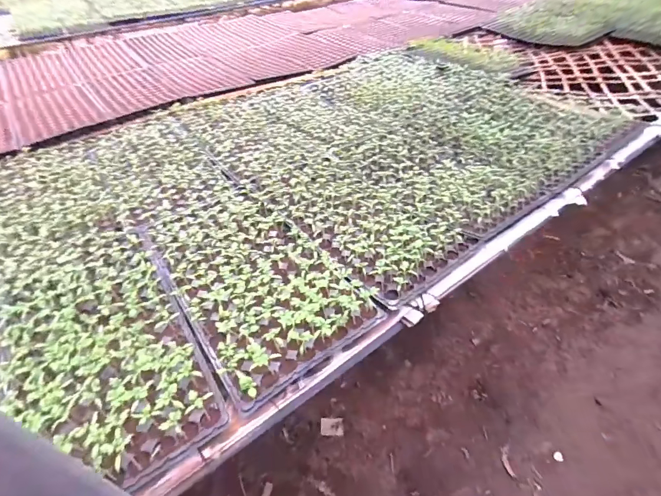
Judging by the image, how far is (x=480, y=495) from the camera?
3.888 feet

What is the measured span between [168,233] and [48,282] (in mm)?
241

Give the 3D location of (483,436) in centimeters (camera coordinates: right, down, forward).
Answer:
(54.6, 67.2, 129.7)

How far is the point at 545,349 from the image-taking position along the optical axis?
5.099 ft

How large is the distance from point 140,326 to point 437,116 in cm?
109.7

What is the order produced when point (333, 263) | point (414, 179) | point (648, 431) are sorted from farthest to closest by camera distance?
point (648, 431) > point (414, 179) > point (333, 263)

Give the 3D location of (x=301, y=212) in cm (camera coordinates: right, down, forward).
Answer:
(-6.6, -8.4, 85.4)

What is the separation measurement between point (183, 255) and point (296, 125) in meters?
0.649

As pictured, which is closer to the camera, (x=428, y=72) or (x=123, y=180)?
(x=123, y=180)

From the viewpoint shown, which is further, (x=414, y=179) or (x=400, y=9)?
(x=400, y=9)

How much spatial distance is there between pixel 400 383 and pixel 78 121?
1.587m

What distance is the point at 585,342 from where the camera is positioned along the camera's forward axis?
58.52 inches

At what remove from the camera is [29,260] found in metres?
0.805

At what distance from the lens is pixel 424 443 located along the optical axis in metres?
1.308

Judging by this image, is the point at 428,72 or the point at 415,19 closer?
the point at 428,72

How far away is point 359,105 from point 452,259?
0.838m

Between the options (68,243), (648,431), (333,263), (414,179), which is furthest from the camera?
(648,431)

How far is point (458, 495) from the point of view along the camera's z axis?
1194 mm

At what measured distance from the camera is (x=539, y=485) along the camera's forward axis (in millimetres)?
1179

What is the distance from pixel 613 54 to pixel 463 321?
1.402 metres

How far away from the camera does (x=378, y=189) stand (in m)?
0.950

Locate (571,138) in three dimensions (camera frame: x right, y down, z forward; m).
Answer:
(0.711, -0.324, 1.059)

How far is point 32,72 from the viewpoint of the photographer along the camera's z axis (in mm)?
1855
